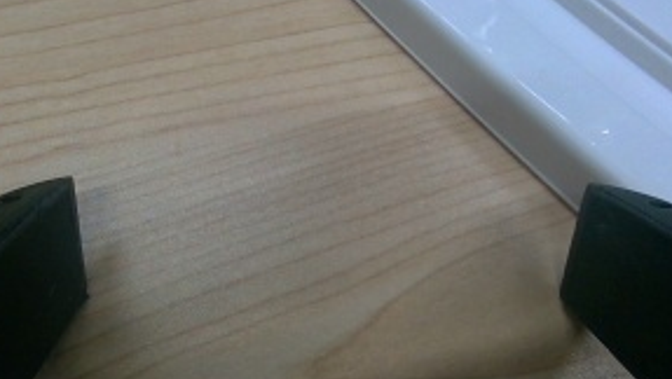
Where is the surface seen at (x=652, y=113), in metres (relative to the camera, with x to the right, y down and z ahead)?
(0.068, -0.017, 0.119)

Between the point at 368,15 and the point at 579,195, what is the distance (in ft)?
0.213

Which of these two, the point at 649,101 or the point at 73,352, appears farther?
the point at 649,101

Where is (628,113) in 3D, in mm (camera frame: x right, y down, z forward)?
(62, -16, 116)

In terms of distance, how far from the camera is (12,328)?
63 millimetres

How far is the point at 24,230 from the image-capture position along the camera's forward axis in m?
0.065

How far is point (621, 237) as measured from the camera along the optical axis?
0.268 feet

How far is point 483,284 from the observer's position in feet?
0.347

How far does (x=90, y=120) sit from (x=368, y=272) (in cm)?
7.0

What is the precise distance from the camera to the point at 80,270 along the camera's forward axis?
81 millimetres

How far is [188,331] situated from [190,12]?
0.078m

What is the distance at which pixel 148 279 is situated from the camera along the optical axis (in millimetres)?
98

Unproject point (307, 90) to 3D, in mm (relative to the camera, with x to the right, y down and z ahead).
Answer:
(-7, -23, 119)

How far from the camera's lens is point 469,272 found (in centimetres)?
10.6

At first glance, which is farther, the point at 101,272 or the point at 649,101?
the point at 649,101

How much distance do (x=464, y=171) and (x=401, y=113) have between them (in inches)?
0.76

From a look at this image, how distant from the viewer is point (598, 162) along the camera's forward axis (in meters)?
0.109

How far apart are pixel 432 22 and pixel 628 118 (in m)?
0.047

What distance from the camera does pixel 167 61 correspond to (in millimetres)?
118
